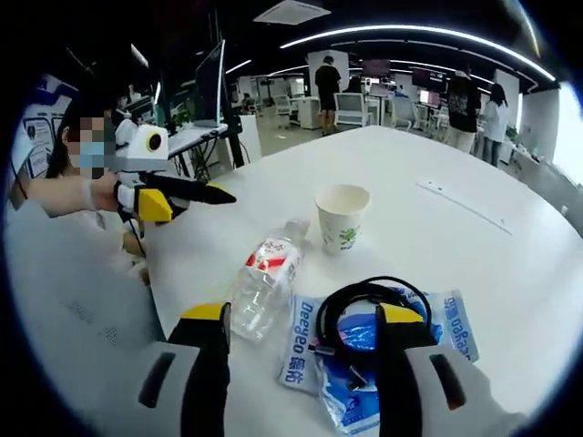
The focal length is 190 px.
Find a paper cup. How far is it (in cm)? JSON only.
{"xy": [341, 204], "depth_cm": 23.3}
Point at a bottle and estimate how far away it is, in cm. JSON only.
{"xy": [261, 284], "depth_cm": 18.4}
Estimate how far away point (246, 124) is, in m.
1.71
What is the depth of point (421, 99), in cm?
217.9
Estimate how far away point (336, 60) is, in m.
3.55
